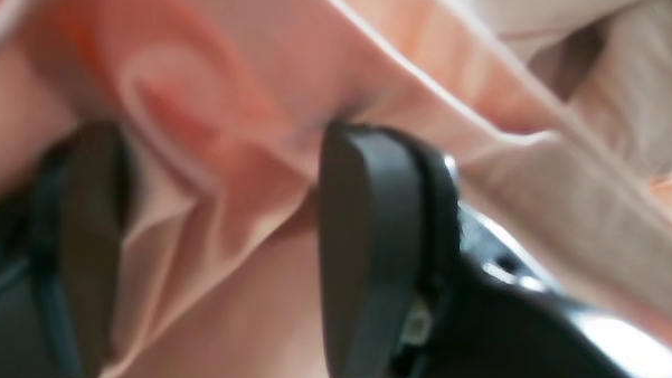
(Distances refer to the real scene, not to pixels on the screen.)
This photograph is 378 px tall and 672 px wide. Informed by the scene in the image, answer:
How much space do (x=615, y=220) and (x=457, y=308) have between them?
0.082 meters

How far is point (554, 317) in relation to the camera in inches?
2.88

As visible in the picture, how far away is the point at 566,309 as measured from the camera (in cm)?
7.5

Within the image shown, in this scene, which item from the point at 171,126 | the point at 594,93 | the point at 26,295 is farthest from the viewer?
the point at 594,93

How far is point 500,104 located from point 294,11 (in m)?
0.059

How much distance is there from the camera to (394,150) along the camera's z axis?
3.71 inches

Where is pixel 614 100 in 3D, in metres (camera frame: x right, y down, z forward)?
(0.079, -0.026, 0.194)

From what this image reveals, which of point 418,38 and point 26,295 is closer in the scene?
point 26,295

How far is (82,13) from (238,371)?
81 mm

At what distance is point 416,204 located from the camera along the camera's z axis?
8.9 cm

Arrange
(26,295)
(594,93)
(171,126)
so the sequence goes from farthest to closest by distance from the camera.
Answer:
1. (594,93)
2. (171,126)
3. (26,295)

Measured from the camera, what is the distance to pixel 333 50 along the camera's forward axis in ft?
0.402

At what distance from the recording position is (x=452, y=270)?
8.7 cm

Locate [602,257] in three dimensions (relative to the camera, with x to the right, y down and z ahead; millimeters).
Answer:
(61, 16, 154)

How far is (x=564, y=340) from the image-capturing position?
2.80 inches

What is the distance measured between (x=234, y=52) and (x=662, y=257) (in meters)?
0.111

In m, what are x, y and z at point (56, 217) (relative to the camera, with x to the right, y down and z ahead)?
(-0.040, 0.004, 0.082)

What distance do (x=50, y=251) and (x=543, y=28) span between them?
0.512ft

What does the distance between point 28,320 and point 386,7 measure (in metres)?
0.099

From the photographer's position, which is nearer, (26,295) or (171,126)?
(26,295)

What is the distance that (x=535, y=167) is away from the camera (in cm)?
15.1

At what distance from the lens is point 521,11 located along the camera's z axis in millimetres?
187
